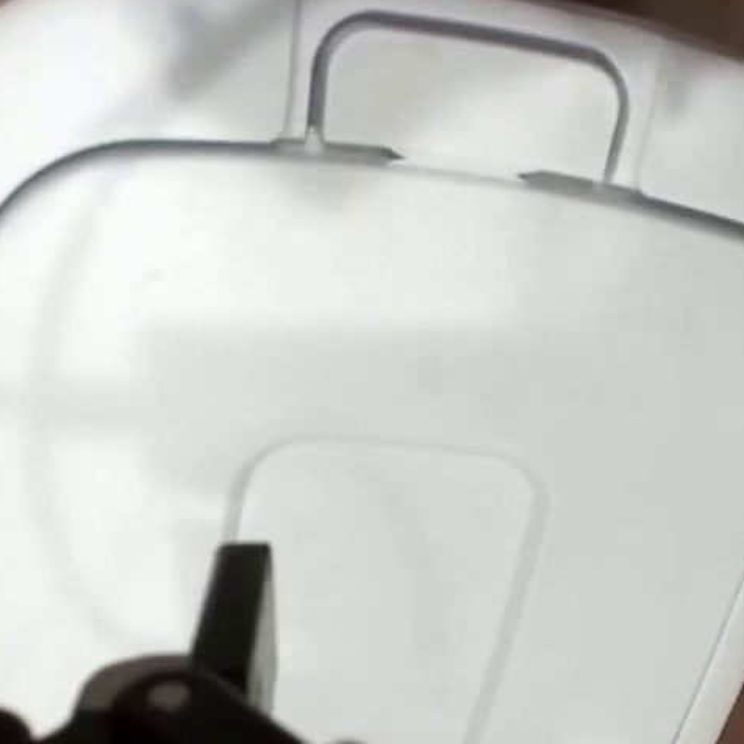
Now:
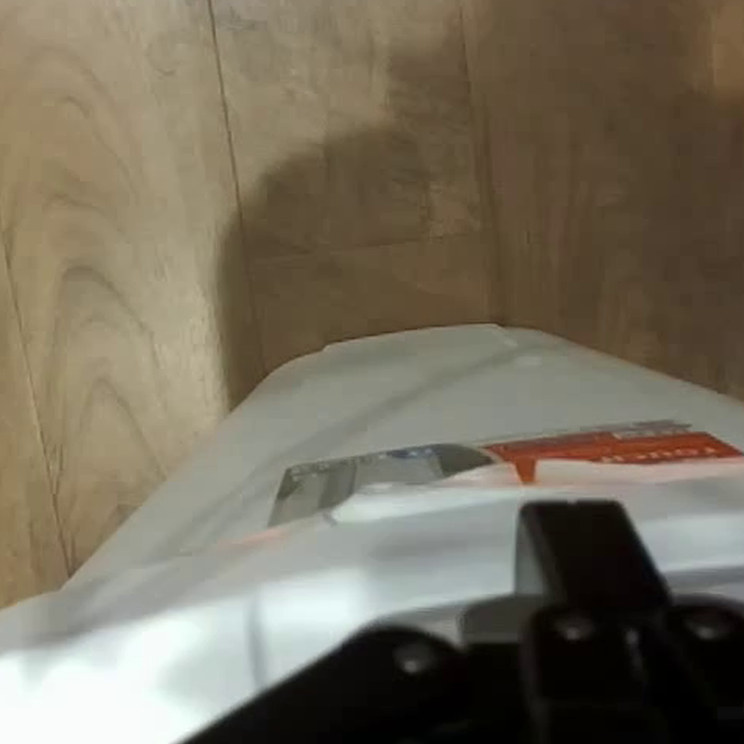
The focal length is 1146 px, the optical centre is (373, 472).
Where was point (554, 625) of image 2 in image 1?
on the gripper
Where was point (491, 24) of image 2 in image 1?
out of view
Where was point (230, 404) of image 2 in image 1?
out of view
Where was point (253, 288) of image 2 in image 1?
out of view
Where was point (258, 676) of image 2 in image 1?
[297, 23]
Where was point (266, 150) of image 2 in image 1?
out of view
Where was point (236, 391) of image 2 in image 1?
out of view
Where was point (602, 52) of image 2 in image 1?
out of view
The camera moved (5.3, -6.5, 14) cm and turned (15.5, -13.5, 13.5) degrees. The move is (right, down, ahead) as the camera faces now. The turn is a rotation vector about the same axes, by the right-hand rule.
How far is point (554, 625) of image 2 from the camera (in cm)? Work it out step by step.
Same point in image 1: it moves with the camera, so can't triangulate
Depth ≈ 12.8 cm
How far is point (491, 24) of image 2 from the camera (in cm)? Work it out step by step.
Same point in image 1: out of view, so can't triangulate
Depth ≈ 70.5 cm
